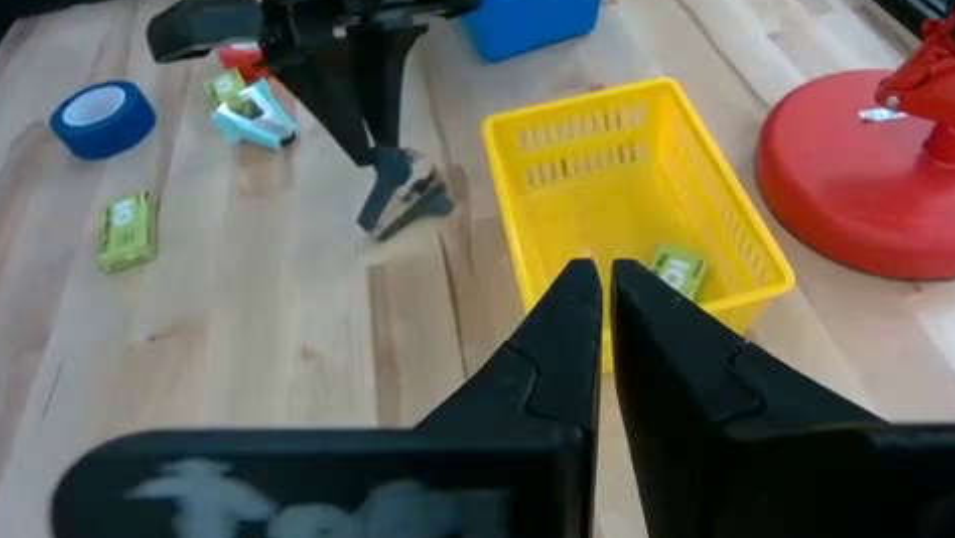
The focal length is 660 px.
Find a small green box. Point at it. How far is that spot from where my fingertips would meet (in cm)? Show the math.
Where the fingertips would meet: at (616, 298), depth ≈ 10.9 cm
Small green box: at (125, 240), depth ≈ 38.5 cm
Ahead = object depth - fingertip depth = 38.5 - 10.9 = 27.6 cm
Right of the fingertips ≈ -26.4 cm
Down from the fingertips ≈ 1.4 cm
Straight-line distance = √(ahead² + right² + down²) = √(27.6² + (-26.4)² + 1.4²) = 38.2 cm
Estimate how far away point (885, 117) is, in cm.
36.7
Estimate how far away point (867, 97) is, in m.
0.382
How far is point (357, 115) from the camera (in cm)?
35.3
